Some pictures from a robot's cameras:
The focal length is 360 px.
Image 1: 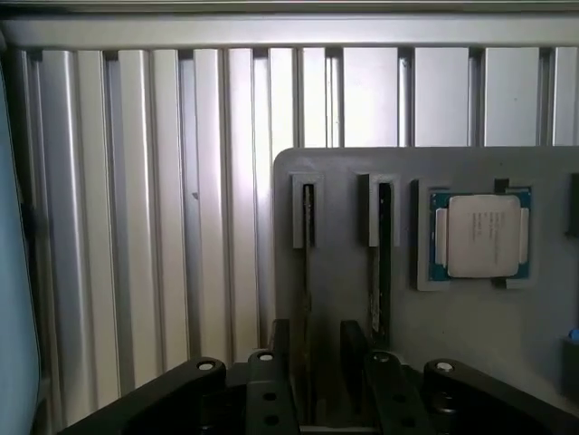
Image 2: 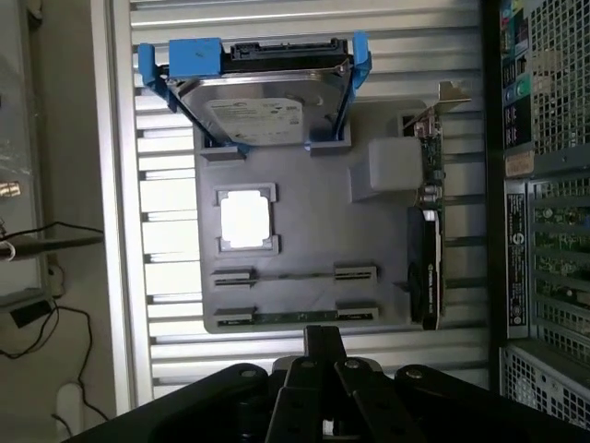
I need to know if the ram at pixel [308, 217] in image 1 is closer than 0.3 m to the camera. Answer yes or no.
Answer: yes
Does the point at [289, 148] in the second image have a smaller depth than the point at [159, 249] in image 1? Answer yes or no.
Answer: no
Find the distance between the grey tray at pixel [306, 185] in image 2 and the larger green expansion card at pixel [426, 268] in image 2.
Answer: 0.131 m
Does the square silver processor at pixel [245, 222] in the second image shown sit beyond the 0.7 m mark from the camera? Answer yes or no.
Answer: no
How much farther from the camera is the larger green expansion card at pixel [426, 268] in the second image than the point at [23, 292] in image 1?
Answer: 0.100 m
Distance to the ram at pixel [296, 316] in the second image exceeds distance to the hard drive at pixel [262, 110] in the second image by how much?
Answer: 0.100 m
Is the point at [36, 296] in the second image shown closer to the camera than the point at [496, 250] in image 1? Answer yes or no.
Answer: no
